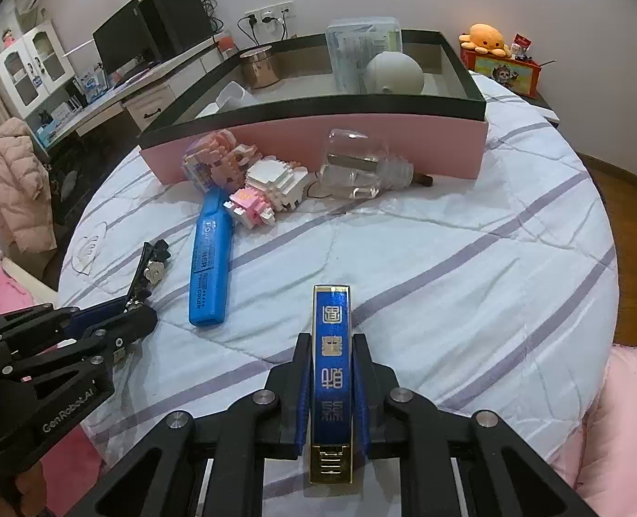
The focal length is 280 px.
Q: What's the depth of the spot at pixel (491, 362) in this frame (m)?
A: 0.102 m
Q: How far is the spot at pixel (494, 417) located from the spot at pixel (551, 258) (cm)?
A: 11.5 cm
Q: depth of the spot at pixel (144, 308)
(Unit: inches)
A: 5.9 in
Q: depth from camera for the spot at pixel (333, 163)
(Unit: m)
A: 0.171 m
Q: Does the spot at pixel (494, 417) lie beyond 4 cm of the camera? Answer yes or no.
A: yes
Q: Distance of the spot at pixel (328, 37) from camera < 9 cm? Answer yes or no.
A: no
